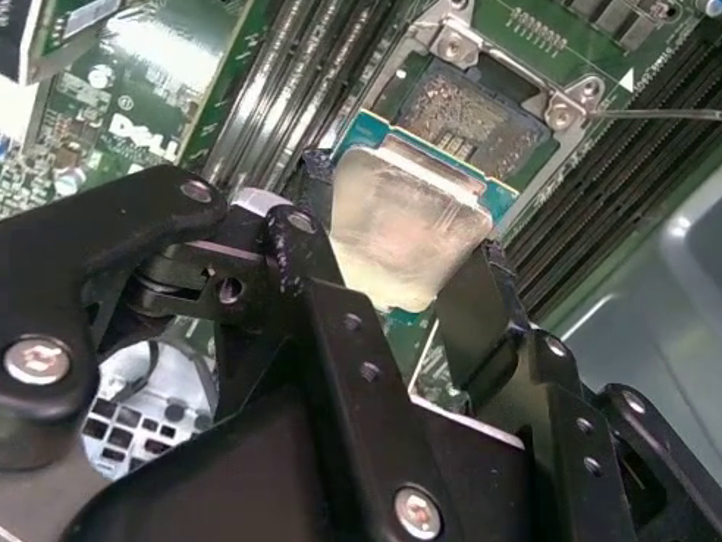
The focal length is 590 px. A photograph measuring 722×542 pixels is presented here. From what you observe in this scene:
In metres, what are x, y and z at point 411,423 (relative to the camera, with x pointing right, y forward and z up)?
(0.006, 0.074, -0.019)

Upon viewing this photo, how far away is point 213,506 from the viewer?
0.194 feet

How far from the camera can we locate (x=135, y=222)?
88 mm

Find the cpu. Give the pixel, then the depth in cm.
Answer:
(407, 229), 14.7 cm

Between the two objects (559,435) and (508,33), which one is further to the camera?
(508,33)

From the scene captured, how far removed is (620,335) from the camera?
0.231 m

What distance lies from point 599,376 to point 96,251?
206mm

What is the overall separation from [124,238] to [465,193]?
0.085m

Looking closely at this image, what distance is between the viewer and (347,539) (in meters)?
0.061

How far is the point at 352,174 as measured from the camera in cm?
13.8

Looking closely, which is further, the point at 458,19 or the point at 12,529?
the point at 458,19

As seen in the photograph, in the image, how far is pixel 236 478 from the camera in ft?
0.208

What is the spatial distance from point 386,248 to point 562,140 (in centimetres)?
9.8

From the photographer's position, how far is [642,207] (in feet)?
0.733

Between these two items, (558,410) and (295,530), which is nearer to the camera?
(295,530)

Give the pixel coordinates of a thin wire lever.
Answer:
(709,113)

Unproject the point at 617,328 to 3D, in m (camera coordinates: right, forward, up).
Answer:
(0.103, 0.234, -0.023)

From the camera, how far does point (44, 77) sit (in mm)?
144

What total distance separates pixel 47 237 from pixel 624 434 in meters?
0.100
